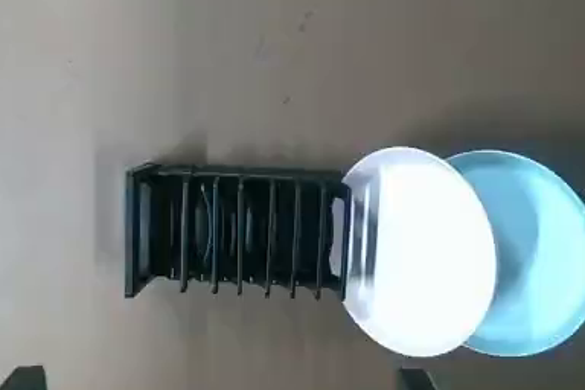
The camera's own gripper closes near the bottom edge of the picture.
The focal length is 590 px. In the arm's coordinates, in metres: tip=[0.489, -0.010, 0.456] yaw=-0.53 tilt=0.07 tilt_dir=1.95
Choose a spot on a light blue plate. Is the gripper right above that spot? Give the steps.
Light blue plate: at (549, 247)
Going straight down, the gripper lands at: (273, 191)
Offset right in the image ≈ 0.242 m
Offset up in the image ≈ -0.046 m
Image right, in the arm's axes = (cos(yaw), sin(yaw)) = (cos(-0.53), sin(-0.53)) = (0.863, -0.506)
Image up, in the arm's axes = (-sin(yaw), cos(yaw)) = (0.506, 0.863)
Move = offset right × image right + offset up × image up = 0.242 × (0.863, -0.506) + (-0.046) × (0.506, 0.863) = (0.186, -0.162) m
Target = tip + move = (0.489, -0.010) + (0.186, -0.162) = (0.675, -0.172) m
Distance to move = √(0.186² + (-0.162)²) = 0.247 m
Lined up (within 0.02 m)? 0.247 ≥ 0.02, so no
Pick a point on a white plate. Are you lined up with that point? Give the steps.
White plate: at (419, 252)
Going straight down, the gripper lands at: (273, 191)
Offset right in the image ≈ 0.135 m
Offset up in the image ≈ -0.054 m
Image right, in the arm's axes = (cos(yaw), sin(yaw)) = (cos(-0.53), sin(-0.53)) = (0.863, -0.506)
Image up, in the arm's axes = (-sin(yaw), cos(yaw)) = (0.506, 0.863)
Move = offset right × image right + offset up × image up = 0.135 × (0.863, -0.506) + (-0.054) × (0.506, 0.863) = (0.089, -0.115) m
Target = tip + move = (0.489, -0.010) + (0.089, -0.115) = (0.578, -0.125) m
Distance to move = √(0.089² + (-0.115)²) = 0.145 m
Lined up (within 0.02 m)? 0.145 ≥ 0.02, so no
